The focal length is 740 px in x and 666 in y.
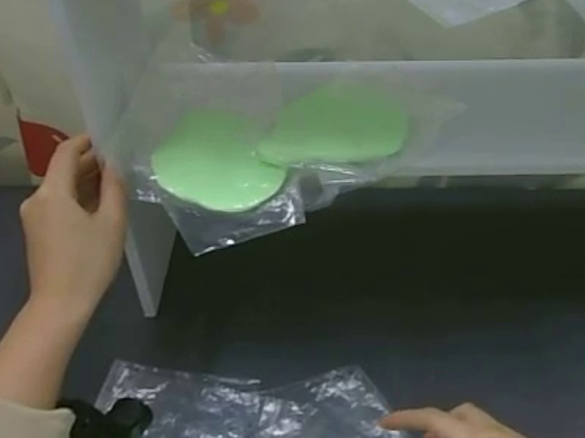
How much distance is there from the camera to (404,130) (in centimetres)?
49.2

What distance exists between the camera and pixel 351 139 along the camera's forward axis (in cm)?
48.4

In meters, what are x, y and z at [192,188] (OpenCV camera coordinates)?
(-0.062, -0.022, 0.465)

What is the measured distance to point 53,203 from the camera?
441 mm

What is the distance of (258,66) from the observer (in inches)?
22.23

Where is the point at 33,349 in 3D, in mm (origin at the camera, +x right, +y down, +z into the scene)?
(-141, 78, 415)

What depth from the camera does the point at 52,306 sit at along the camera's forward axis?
427 millimetres

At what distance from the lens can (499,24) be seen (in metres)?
0.62

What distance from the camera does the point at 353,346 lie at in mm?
588

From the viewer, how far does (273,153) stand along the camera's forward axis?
0.48 m

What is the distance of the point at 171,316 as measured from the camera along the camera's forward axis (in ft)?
2.03

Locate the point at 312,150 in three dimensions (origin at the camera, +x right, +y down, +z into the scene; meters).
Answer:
(0.013, -0.050, 0.477)
